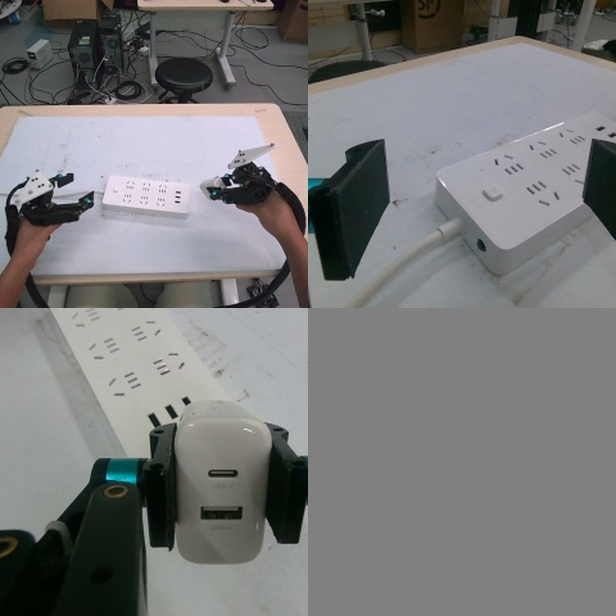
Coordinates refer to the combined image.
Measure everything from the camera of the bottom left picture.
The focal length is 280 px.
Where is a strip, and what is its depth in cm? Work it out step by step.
Position in the image: (134, 366)
Edges: (92, 387), (183, 338)
Size in pixels = √((183 - 92)² + (387 - 338)²) = 103 px
Physical size ≈ 8.4 cm
Distance from the camera = focal length × physical size / size in pixels = 280 × 8.4 / 103 = 22.8 cm
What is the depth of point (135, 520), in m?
0.065
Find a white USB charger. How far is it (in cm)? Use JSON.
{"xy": [223, 486], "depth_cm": 9.9}
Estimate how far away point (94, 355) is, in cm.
22.7
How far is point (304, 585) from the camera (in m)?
0.185
